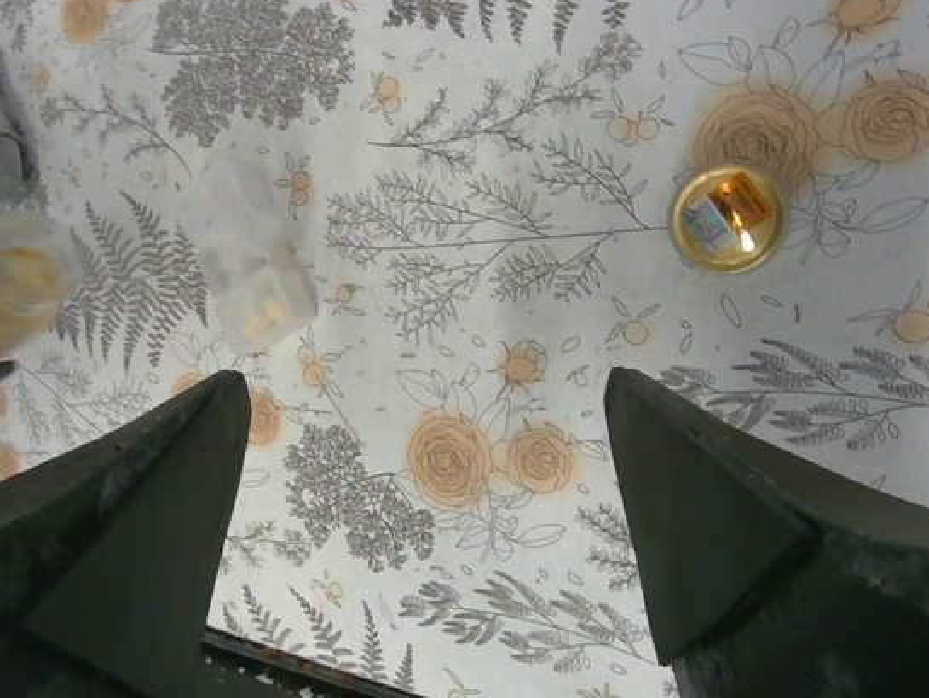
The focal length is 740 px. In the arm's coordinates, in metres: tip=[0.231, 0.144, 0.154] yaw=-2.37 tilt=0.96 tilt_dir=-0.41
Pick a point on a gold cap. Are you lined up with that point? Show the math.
Gold cap: at (727, 215)
Going straight down, the gripper lands at: (618, 338)
Gap right in the image ~ 0.040 m
Gap up in the image ~ 0.043 m
Image right, in the arm's axes = (cos(yaw), sin(yaw)) = (cos(-2.37), sin(-2.37)) = (-0.717, -0.697)
Image up, in the arm's axes = (-sin(yaw), cos(yaw)) = (0.697, -0.717)
Move = gap right * image right + gap up * image up = 0.040 * (-0.717, -0.697) + 0.043 * (0.697, -0.717) = (0.001, -0.059) m
Target = tip + move = (0.231, 0.144) + (0.001, -0.059) = (0.232, 0.085) m
Length of the move = sqrt(0.001**2 + (-0.059)**2) = 0.059 m
Lined up (within 0.02 m)? 0.059 >= 0.02, so no
